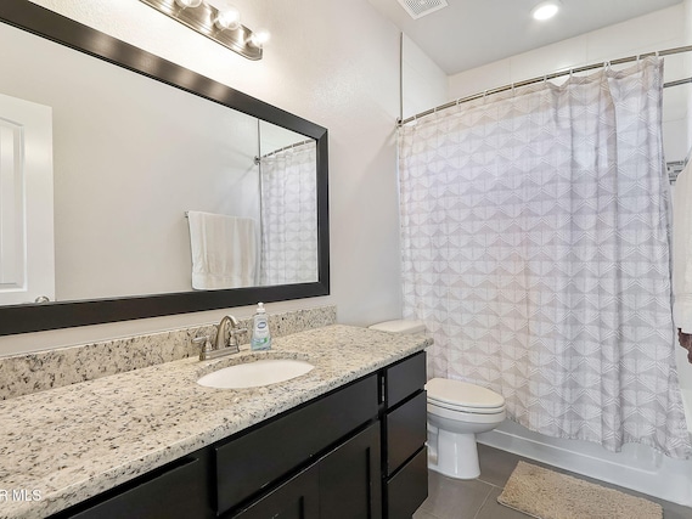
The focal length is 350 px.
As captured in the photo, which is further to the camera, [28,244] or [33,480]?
[28,244]

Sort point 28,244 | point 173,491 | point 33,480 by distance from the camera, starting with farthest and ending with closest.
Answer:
point 28,244 → point 173,491 → point 33,480

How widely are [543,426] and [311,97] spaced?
79.6 inches

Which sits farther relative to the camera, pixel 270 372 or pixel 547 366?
pixel 547 366

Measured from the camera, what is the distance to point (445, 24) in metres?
2.23

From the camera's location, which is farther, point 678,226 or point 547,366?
point 547,366

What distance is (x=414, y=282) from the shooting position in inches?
87.6

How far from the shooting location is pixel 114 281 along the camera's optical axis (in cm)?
104

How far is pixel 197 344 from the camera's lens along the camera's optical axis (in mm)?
1201

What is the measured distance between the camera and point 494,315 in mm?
1924

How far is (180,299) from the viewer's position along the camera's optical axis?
3.90 feet

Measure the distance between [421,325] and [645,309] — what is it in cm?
107

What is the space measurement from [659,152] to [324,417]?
1773 millimetres

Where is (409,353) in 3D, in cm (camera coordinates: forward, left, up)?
(131, -24, -35)

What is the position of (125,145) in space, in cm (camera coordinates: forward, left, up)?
(107, 68, 35)

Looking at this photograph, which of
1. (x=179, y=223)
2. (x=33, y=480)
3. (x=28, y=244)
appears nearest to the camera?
(x=33, y=480)

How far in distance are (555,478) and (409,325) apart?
1.09 metres

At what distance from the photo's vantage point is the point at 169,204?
1.18 metres

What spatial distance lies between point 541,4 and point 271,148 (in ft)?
6.07

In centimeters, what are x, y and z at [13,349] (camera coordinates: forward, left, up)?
(87, 83, -22)

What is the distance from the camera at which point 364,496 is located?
1.10 m

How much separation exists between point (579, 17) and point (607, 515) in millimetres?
2736

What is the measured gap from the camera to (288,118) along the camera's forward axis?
1564 mm
